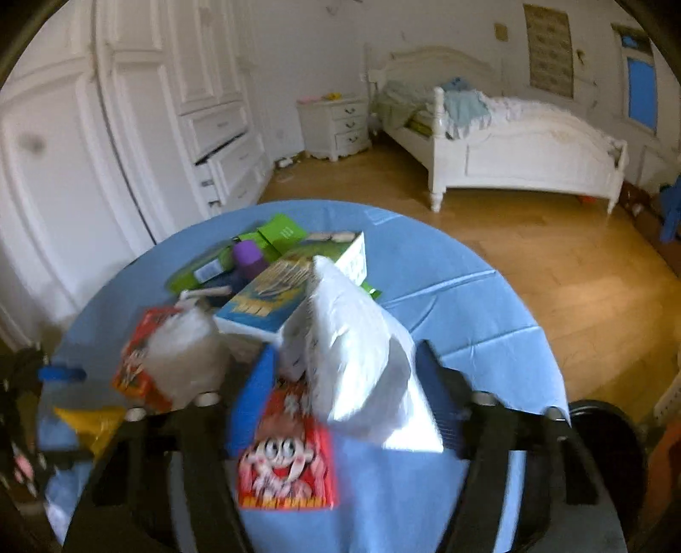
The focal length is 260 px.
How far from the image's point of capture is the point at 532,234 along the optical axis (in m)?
1.19

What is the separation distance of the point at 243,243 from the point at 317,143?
2.49m

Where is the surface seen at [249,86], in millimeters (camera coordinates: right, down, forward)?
(-701, -1484, 1484)

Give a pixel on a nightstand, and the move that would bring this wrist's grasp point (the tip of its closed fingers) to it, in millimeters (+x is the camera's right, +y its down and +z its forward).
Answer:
(336, 123), offset (-52, -1519, 1995)

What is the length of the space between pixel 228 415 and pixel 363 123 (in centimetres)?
281.4

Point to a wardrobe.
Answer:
[128,128]

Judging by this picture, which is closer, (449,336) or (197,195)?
(449,336)

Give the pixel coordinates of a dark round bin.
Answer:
[605,438]

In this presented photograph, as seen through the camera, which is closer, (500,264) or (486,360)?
(486,360)

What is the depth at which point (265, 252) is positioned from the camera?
25.4 centimetres

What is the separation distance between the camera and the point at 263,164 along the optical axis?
1.91 meters

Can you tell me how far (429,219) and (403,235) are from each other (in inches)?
47.26

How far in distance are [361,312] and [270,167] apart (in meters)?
2.37

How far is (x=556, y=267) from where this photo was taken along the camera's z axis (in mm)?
978

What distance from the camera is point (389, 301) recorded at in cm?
22.3

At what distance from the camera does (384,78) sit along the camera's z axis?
237.4 centimetres

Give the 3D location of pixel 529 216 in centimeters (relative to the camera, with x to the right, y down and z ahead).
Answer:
(118.0, -42.5, 131.9)

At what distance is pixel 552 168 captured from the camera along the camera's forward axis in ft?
3.94

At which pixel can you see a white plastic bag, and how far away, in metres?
(353,340), 0.100 metres

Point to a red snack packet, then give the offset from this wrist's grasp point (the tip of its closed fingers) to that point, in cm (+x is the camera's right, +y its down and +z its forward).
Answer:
[285, 460], offset (-3.0, 5.3, -1.9)

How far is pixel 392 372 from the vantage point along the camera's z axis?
106mm

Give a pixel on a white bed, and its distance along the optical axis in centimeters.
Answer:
[511, 145], 112.0 centimeters

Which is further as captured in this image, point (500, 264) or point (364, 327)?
point (500, 264)
